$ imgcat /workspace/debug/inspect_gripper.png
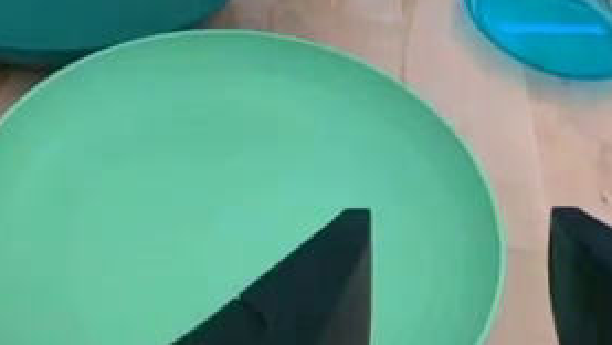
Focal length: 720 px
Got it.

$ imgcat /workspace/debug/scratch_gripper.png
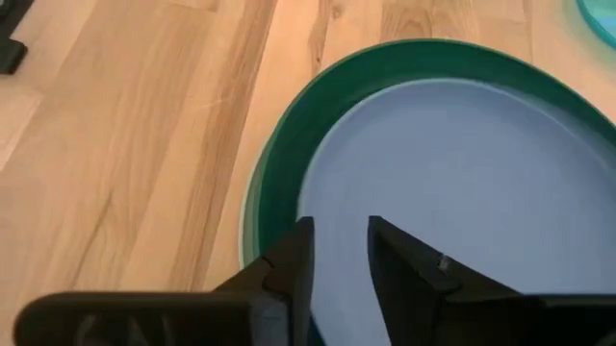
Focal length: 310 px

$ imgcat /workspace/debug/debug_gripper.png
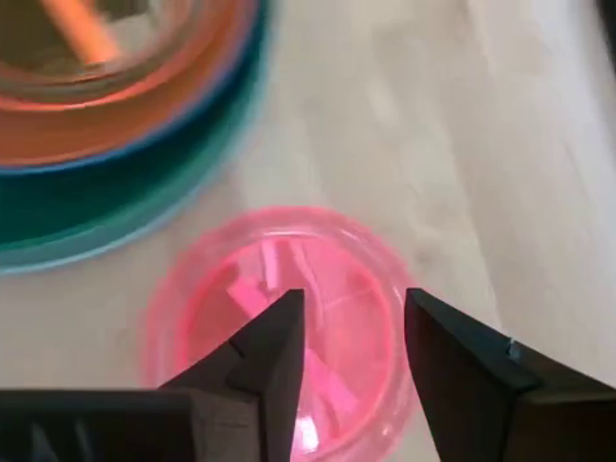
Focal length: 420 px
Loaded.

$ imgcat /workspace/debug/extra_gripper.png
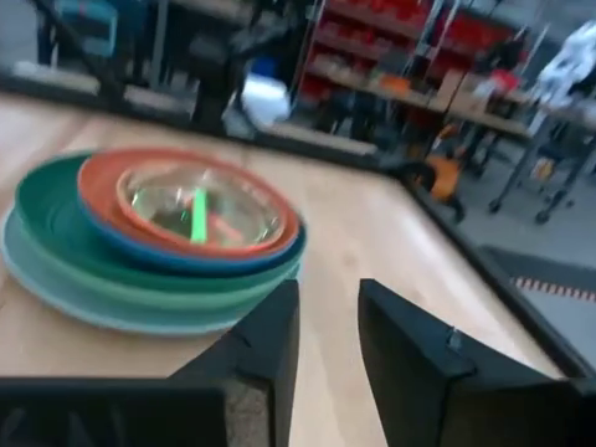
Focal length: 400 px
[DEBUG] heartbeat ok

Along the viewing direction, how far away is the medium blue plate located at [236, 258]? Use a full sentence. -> The distance from the camera to the medium blue plate located at [236, 258] is 11.8 inches.
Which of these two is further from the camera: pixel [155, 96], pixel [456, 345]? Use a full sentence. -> Of pixel [155, 96] and pixel [456, 345], the one farther from the camera is pixel [155, 96].
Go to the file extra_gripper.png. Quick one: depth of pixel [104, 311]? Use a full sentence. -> Along the camera's viewing axis, pixel [104, 311] is 10.6 inches out.
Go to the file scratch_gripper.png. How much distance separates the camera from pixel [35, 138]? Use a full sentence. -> Seen from the camera, pixel [35, 138] lies at a depth of 8.2 inches.
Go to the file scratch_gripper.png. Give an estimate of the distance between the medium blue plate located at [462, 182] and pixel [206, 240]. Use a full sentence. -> Measured point to point, the medium blue plate located at [462, 182] and pixel [206, 240] are 6.8 inches apart.
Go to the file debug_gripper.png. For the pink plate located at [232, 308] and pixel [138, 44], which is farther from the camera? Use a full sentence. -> Of the pink plate located at [232, 308] and pixel [138, 44], the more distant from the viewpoint is the pink plate located at [232, 308].
